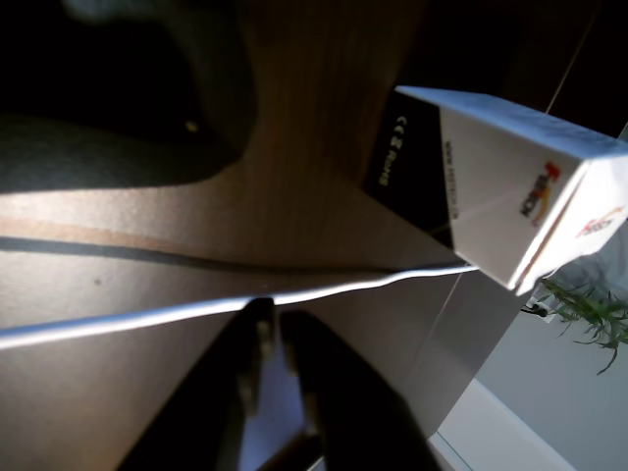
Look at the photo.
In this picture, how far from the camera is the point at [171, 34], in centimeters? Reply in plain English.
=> Around 7.3 cm.
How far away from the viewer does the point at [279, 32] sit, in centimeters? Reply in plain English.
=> Roughly 8.3 cm.
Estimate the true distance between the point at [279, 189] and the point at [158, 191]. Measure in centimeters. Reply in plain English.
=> My estimate is 4.8 cm.
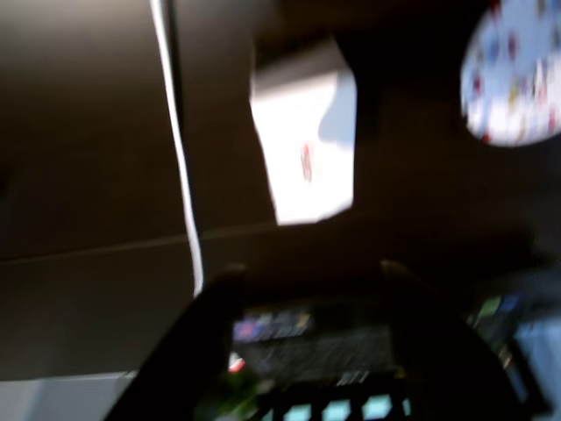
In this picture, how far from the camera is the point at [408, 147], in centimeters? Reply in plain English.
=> Around 18.5 cm.
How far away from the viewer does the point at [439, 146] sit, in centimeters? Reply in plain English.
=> Roughly 18.4 cm.
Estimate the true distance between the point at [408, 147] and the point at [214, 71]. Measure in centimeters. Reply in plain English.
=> My estimate is 17.2 cm.
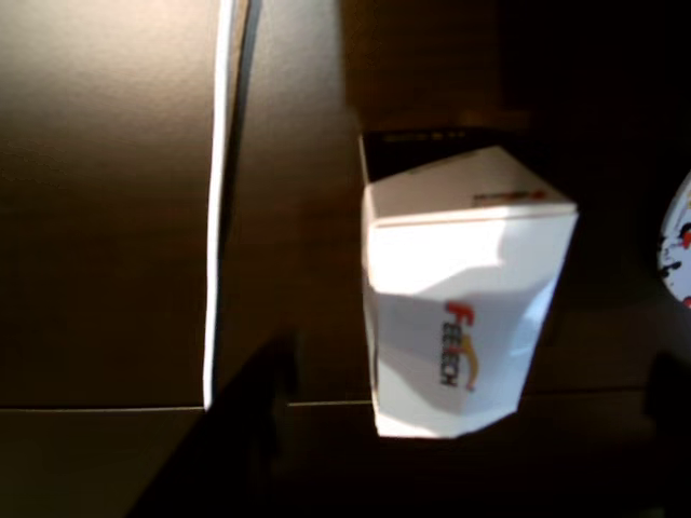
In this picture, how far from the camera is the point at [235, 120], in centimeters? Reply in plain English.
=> Around 11.1 cm.
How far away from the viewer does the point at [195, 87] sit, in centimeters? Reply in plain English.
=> Roughly 10.6 cm.
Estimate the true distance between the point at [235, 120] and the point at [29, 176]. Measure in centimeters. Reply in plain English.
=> My estimate is 10.1 cm.
